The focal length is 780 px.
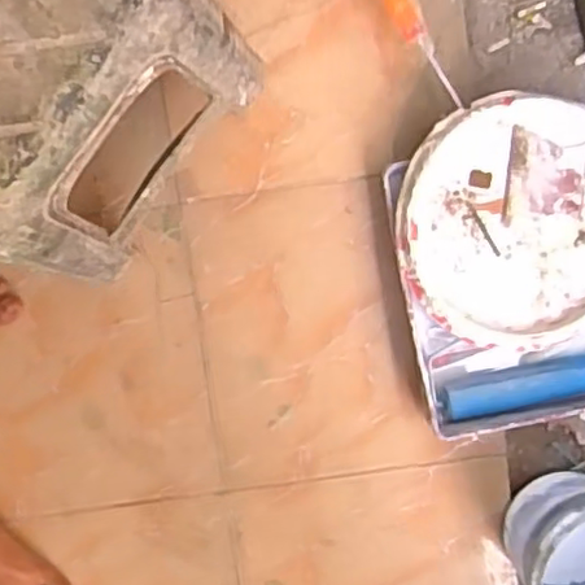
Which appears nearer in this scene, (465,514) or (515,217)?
(515,217)

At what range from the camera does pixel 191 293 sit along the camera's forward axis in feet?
3.473

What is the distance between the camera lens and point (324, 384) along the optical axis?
3.510 feet

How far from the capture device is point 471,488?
1.091m

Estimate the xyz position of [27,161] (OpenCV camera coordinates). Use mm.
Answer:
(-182, -89, 543)

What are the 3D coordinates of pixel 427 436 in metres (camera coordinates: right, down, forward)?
(0.188, 0.202, 1.076)

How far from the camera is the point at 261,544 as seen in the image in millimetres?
1080

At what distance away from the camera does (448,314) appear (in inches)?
39.34

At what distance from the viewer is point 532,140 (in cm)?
98.2

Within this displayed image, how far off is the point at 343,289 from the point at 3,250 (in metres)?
0.539

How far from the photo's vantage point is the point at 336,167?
3.421 feet

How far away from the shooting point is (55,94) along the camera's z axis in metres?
0.533

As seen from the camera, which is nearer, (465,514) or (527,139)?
(527,139)

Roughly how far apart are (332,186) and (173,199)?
0.213 metres

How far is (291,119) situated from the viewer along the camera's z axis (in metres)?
1.042

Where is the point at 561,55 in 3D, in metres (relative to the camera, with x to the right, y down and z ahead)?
(0.349, -0.307, 1.045)

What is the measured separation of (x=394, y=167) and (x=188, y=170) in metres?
0.270

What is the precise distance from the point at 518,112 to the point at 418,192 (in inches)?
6.07

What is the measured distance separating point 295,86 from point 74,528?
0.679m

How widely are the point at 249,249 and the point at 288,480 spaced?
0.325 meters
